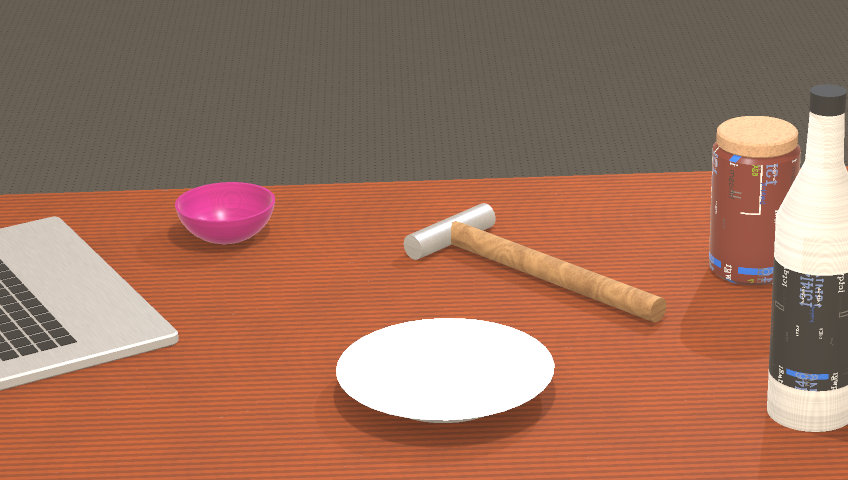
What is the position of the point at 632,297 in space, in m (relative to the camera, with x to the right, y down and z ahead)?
(0.200, 0.055, 2.059)

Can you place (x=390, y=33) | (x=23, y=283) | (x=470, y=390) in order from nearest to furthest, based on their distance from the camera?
(x=470, y=390)
(x=23, y=283)
(x=390, y=33)

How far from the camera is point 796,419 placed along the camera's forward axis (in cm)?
185.8

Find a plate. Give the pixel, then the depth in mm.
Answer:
[445,369], 1972 mm

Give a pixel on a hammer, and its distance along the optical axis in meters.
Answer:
(529, 261), 2.144 meters

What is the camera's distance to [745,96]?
4697mm

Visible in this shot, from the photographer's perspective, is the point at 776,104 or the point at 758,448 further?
the point at 776,104

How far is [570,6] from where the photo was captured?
5.298m

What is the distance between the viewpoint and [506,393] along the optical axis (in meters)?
1.926

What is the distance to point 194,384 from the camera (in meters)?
1.966

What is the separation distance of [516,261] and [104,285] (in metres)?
0.413

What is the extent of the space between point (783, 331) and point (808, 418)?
0.082 meters

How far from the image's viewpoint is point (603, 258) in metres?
2.193

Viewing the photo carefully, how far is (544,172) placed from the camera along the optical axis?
4.332 metres

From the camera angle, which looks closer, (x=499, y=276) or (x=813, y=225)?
(x=813, y=225)

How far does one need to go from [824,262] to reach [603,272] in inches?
15.83

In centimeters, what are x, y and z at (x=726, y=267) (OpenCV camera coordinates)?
(30.0, 2.7, 212.4)

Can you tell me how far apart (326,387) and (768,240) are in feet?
1.543

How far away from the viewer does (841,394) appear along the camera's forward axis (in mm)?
1849
